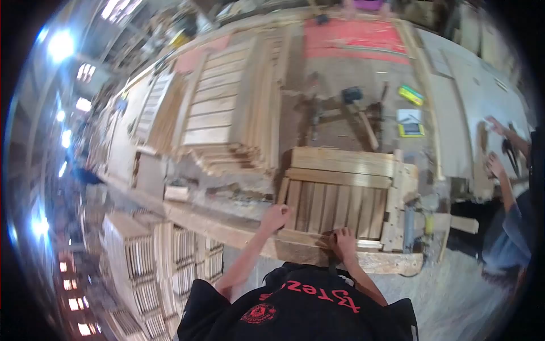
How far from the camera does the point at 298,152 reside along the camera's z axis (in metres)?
0.711

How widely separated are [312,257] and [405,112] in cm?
74.9

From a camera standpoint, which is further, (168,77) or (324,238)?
(168,77)

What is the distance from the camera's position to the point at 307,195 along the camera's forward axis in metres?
0.713

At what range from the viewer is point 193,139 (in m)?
0.505

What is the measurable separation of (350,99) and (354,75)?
0.157 meters

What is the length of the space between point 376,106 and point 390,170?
286 mm

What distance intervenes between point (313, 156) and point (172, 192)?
865mm

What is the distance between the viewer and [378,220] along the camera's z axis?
1.941ft

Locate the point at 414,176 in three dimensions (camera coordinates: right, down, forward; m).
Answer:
(0.560, 0.017, 0.552)

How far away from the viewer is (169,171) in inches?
41.37

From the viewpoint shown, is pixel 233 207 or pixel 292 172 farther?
pixel 233 207

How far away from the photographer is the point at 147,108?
2.613 feet

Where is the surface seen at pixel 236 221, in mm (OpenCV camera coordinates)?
(-199, 239, 811)

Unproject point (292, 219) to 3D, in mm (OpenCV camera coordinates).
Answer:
(66, 203, 721)

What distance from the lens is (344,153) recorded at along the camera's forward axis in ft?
2.196

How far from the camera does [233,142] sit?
1.491 feet

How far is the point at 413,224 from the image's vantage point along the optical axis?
513 mm

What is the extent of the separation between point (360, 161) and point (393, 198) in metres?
0.206

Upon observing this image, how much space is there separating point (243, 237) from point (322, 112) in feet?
2.224

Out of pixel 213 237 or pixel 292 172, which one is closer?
pixel 292 172
